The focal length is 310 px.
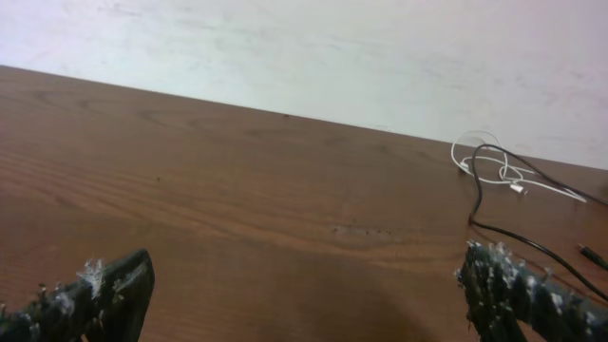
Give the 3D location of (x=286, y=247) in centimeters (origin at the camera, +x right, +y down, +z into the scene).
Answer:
(-1.5, 8.2, 32.4)

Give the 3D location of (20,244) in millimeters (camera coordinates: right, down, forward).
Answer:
(-261, 70, 284)

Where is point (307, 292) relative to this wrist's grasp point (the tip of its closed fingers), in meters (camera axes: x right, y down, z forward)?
(0.006, 0.077, 0.187)

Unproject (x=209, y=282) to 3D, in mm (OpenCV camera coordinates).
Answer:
(-83, 102, 277)

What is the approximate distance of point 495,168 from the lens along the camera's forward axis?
1.770 feet

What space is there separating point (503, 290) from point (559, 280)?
1.177 feet

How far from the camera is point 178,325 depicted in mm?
241

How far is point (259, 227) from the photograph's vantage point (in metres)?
0.34

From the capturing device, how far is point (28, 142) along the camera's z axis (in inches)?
16.57

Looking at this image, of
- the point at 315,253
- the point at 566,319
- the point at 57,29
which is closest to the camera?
the point at 566,319

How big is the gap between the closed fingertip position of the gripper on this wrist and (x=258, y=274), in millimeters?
211

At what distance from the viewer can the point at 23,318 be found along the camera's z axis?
5.9 centimetres

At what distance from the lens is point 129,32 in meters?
0.57

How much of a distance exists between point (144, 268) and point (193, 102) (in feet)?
1.88

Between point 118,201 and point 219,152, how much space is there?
0.16m

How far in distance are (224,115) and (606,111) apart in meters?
0.69

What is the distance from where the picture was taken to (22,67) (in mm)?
637

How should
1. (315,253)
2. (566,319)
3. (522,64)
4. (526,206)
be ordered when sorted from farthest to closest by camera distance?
(522,64)
(526,206)
(315,253)
(566,319)

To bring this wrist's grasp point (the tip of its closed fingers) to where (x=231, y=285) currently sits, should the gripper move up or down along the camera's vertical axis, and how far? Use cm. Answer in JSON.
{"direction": "down", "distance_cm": 7.0}

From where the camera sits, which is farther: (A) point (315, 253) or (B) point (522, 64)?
(B) point (522, 64)

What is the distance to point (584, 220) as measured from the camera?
0.44 metres

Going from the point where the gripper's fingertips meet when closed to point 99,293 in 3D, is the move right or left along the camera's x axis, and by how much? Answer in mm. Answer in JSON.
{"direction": "left", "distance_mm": 46}

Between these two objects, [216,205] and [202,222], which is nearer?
[202,222]

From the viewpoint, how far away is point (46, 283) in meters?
0.26

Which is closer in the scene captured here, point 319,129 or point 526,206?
point 526,206

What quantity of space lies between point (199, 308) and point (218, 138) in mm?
302

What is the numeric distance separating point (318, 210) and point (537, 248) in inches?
10.69
